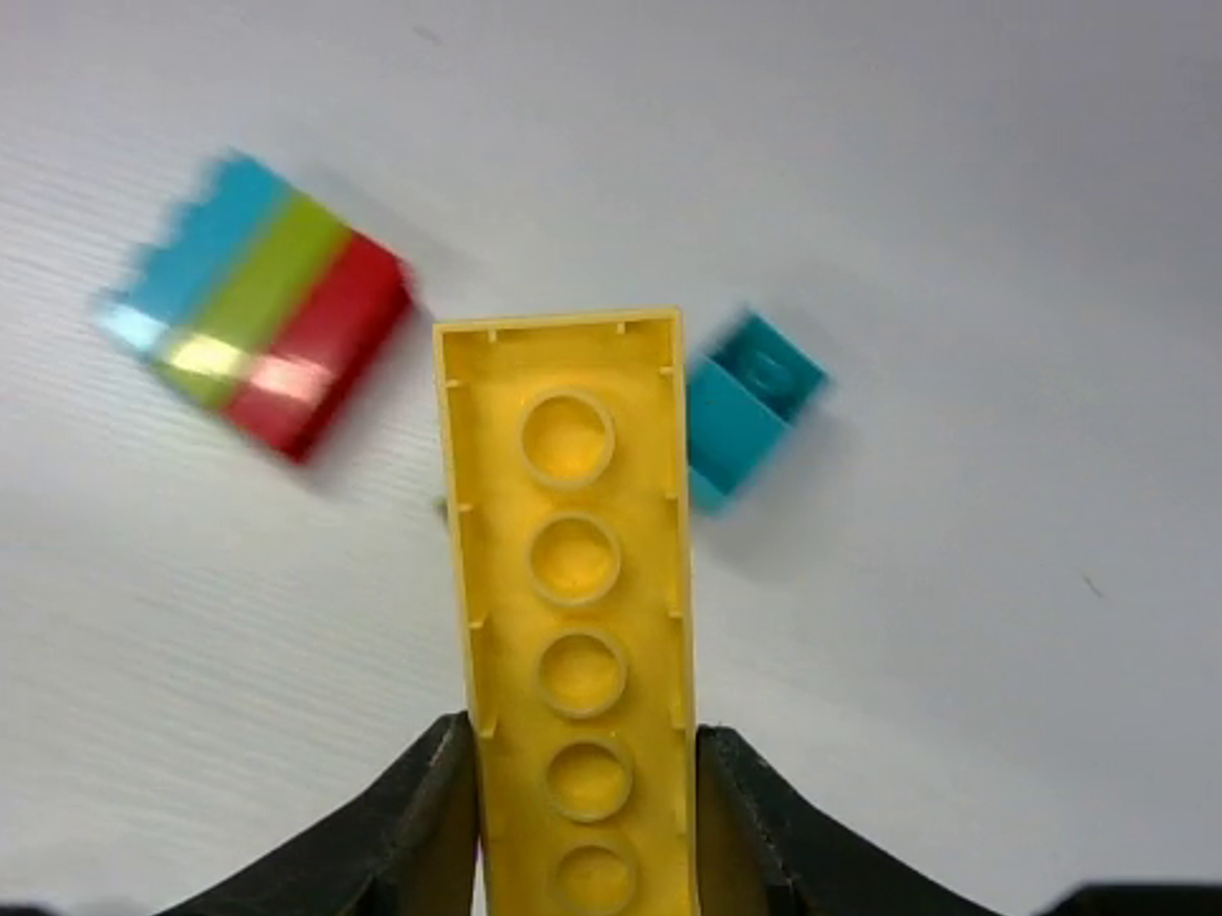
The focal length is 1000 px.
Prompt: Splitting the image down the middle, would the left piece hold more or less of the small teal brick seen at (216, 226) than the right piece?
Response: more

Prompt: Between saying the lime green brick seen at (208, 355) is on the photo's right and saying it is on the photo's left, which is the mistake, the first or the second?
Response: the first

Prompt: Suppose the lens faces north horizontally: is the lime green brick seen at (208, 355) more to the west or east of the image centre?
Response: west

